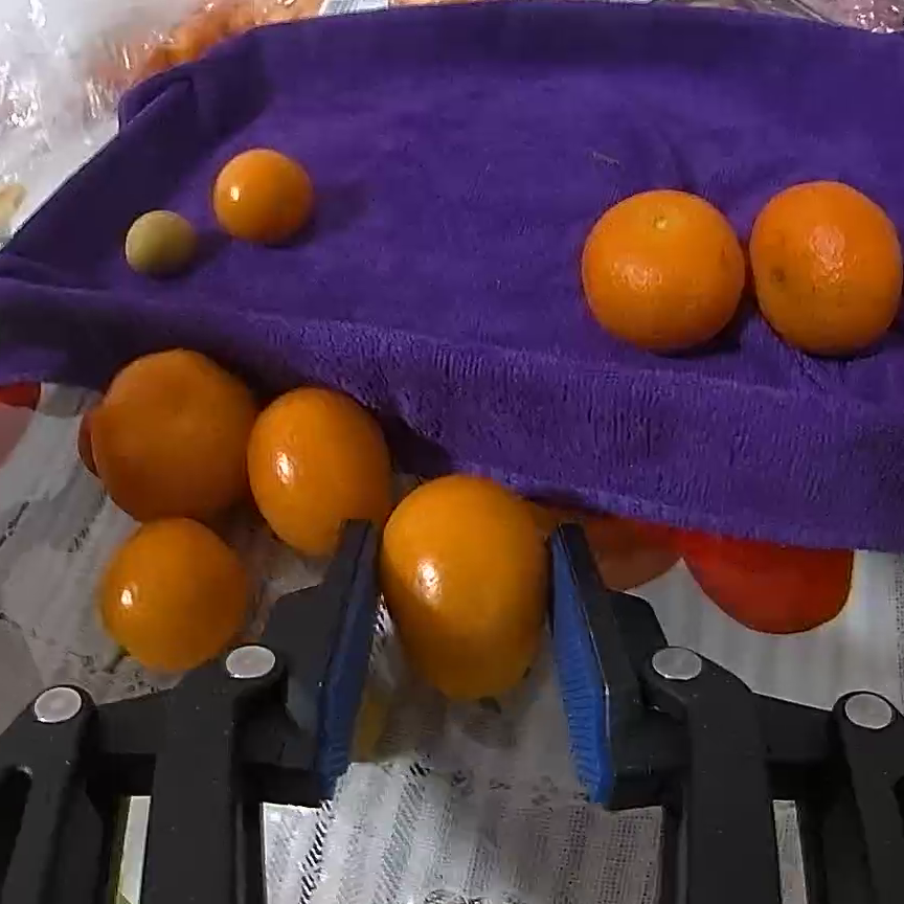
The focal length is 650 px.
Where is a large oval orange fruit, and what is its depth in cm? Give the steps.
Position in the image: (320, 470)
Edge pixels: (256, 504), (380, 430)
Span in the image = sqrt((380 - 256)**2 + (504 - 430)**2) = 144 px
True span ~ 3.0 cm
Depth = focal length * true span / span in the image = 650 * 3.0 / 144 = 13.5 cm
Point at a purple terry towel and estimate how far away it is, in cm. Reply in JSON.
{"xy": [465, 144], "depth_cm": 23.4}
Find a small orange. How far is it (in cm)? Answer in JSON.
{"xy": [662, 272], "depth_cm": 13.7}
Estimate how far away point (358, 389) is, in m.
0.13
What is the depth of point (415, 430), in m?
0.14
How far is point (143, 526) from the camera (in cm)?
12.4
